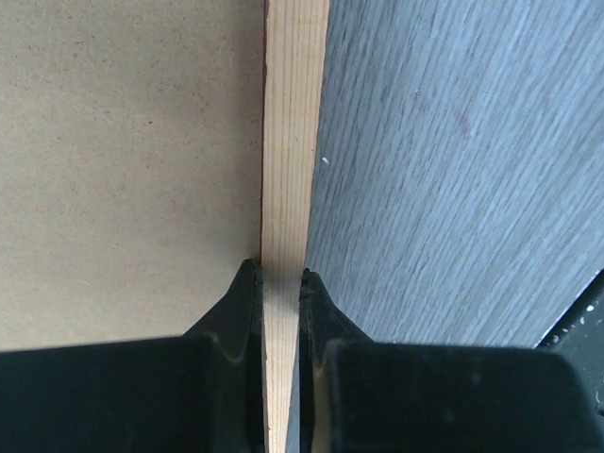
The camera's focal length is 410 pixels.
point-to-point distance the surface at [145, 360]–the surface at [132, 30]: 10.1 cm.
the surface at [322, 168] depth value: 13.5 cm.
the surface at [462, 310] → the surface at [322, 168] length: 8.5 cm.
the surface at [145, 360] distance to camera: 3.3 cm.
how much farther the surface at [556, 212] is than the surface at [132, 30]: 3.1 cm.
the surface at [354, 193] camera range: 13.9 cm.
